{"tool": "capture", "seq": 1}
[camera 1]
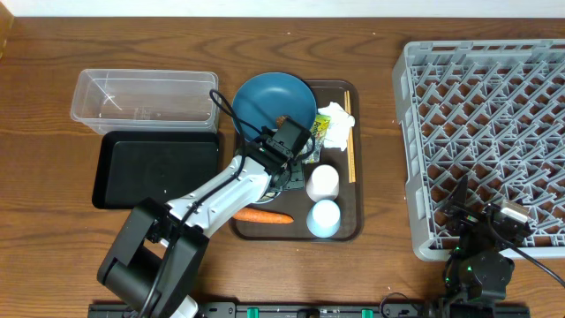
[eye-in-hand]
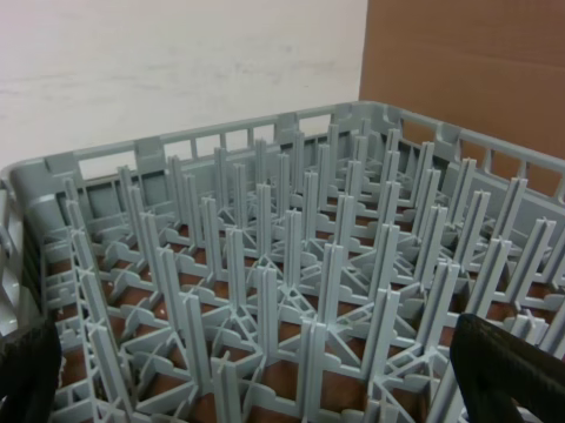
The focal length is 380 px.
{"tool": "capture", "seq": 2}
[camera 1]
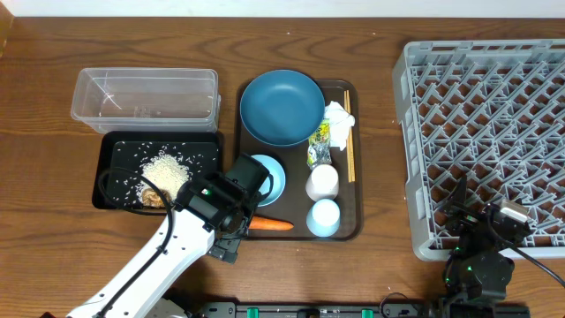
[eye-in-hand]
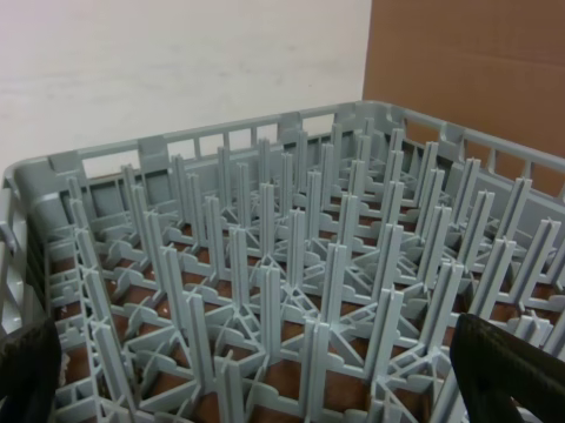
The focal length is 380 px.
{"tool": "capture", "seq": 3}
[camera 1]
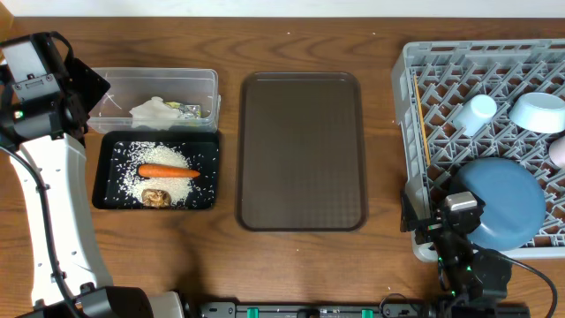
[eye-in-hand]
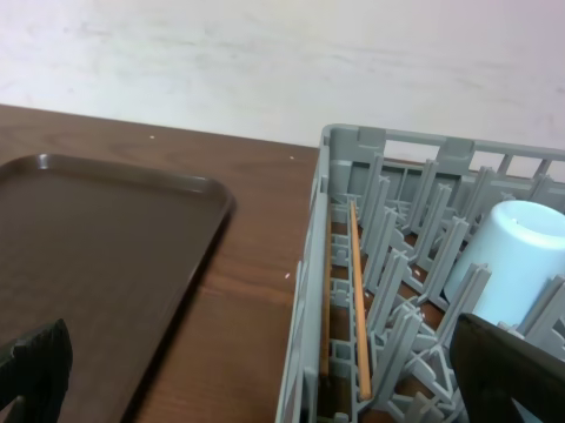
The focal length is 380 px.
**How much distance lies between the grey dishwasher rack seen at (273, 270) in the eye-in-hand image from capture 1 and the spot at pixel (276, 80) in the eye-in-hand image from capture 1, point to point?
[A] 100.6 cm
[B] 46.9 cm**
[B]

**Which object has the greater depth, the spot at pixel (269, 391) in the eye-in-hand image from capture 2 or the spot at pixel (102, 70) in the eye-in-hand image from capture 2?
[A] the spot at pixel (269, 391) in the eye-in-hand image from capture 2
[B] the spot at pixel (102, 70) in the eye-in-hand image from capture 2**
[B]

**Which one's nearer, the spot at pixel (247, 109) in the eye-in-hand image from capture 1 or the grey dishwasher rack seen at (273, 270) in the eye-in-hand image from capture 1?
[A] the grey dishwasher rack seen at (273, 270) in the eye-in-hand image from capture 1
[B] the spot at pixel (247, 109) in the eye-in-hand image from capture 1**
[A]

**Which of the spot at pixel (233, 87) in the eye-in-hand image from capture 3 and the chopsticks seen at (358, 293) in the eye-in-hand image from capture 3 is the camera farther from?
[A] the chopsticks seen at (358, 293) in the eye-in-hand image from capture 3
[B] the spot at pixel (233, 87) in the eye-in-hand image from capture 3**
[B]

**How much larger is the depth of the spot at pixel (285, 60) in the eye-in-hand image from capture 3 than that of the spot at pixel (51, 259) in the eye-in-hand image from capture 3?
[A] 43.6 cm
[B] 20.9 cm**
[B]

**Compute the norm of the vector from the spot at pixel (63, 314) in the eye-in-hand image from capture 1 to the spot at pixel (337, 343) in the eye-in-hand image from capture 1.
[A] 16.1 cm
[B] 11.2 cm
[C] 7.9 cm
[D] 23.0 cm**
[D]

